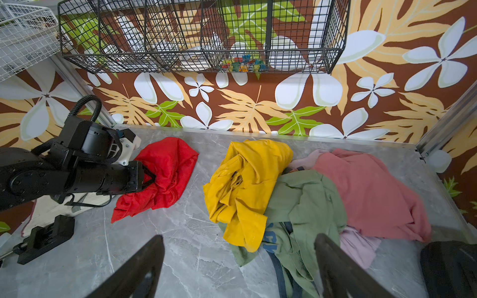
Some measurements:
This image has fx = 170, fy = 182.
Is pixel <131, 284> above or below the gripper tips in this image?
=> below
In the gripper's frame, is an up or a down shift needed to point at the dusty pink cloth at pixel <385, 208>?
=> down
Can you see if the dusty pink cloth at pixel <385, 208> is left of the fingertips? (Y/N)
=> N
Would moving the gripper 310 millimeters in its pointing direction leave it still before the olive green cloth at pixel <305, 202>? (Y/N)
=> N
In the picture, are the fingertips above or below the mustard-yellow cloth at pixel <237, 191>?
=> below
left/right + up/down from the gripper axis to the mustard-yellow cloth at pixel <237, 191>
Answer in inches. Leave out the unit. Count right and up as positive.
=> 0.1, -6.1
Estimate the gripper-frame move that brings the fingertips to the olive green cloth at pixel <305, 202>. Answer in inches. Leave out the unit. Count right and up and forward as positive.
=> 5.3, -5.7, 7.2
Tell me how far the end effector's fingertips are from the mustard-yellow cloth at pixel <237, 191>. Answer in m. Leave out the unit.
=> 0.271
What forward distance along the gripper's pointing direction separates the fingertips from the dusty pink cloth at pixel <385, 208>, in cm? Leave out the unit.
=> 19.5
